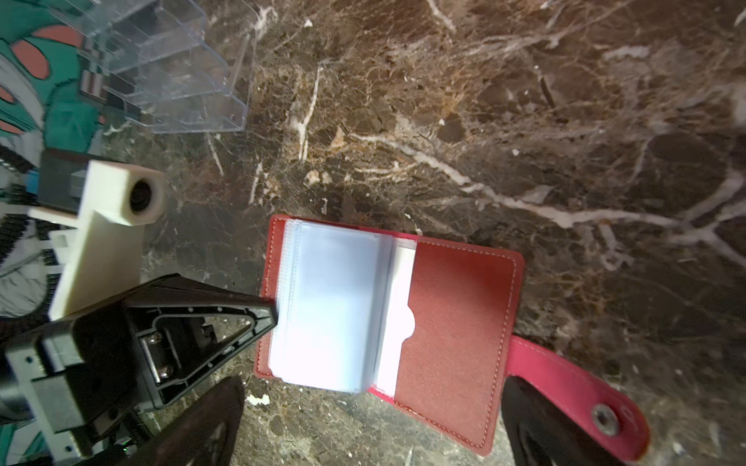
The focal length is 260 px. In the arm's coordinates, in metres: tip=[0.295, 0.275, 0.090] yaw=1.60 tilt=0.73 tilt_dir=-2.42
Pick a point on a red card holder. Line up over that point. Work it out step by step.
Red card holder: pixel (456, 323)
Where the gripper would land: (429, 339)
Error right in the image: about 0.015 m
Error up in the image: about 0.011 m
Image right, in the arm's axes = (cos(yaw), sin(yaw)) = (cos(1.60), sin(1.60)) = (-0.029, 1.000)
Image up, in the arm's axes = (-sin(yaw), cos(yaw)) = (-1.000, -0.029)
Move = error right * image right + error up * image up = 0.015 * (-0.029, 1.000) + 0.011 * (-1.000, -0.029) = (-0.011, 0.015) m
New position = tip + move = (0.295, 0.275) + (-0.011, 0.015) = (0.284, 0.290) m
Distance to move = sqrt((-0.011)^2 + 0.015^2) = 0.019 m
Lined up already (within 0.02 m)? 0.019 < 0.02, so yes
